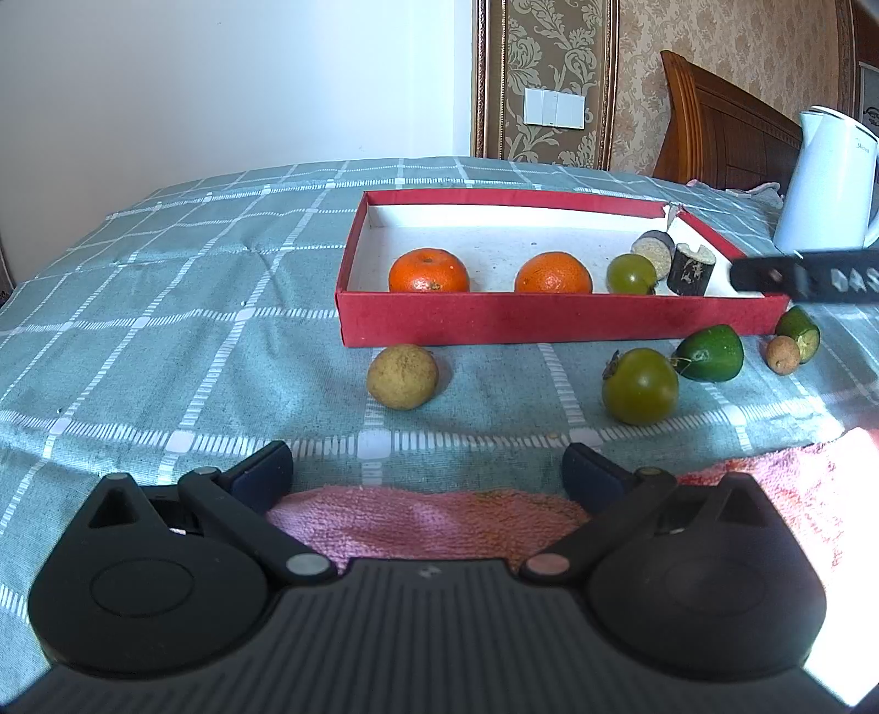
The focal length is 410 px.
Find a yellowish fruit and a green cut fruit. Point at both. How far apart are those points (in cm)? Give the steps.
Yellowish fruit: at (402, 377), depth ~ 16.6 cm
Green cut fruit: at (710, 352), depth ~ 17.8 cm
Gap across the image ~ 15.9 cm
Depth gap = 17.8 - 16.6 = 1.2 cm
Distance = sqrt(gap across the image**2 + depth gap**2) = sqrt(15.9**2 + 1.2**2) = 15.9 cm
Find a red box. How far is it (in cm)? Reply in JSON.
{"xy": [550, 322], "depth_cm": 20.8}
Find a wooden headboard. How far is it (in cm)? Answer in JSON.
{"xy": [725, 132], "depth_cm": 91.9}
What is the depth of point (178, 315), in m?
0.242
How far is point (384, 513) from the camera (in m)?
0.118
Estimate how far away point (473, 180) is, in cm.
49.3
